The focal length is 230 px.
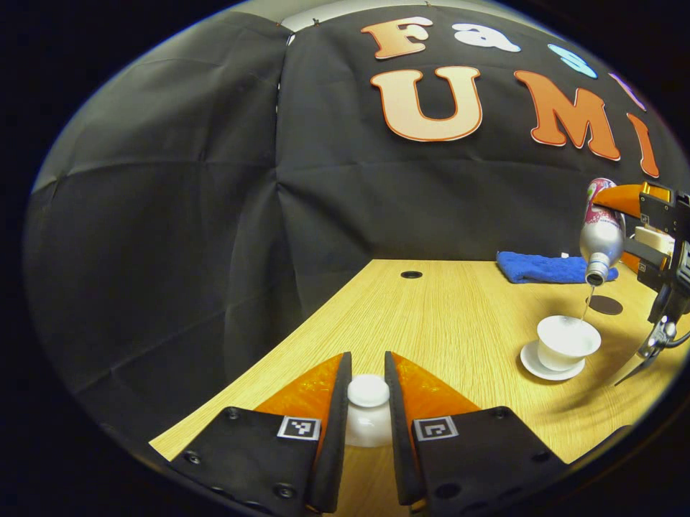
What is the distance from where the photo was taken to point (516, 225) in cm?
50.4

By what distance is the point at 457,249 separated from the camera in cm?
60.0

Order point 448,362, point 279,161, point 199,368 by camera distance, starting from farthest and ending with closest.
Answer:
point 279,161
point 199,368
point 448,362

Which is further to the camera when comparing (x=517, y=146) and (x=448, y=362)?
(x=517, y=146)

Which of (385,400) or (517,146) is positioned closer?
(385,400)

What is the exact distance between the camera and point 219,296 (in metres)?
0.487

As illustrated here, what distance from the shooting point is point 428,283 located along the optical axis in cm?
48.3

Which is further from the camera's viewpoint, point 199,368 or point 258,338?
point 258,338

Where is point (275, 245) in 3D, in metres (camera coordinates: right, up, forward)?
(-0.212, 0.046, 0.679)

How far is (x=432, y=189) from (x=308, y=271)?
0.481m

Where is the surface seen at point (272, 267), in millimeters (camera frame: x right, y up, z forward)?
(-218, -30, 668)

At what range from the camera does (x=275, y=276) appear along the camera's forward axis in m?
0.682

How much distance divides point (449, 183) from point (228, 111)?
0.646m

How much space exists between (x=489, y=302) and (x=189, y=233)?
2.030 feet

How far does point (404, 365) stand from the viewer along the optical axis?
0.118 meters

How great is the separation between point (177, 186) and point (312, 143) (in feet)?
1.447

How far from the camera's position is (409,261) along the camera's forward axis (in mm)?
666

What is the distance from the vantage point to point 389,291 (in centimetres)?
46.8

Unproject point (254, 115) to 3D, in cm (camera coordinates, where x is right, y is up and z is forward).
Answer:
(-28.3, 48.4, 52.7)

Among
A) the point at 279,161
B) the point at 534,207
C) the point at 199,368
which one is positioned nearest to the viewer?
the point at 199,368

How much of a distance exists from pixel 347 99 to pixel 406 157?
304 millimetres

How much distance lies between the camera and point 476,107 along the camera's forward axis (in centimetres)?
42.3

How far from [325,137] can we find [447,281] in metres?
0.591
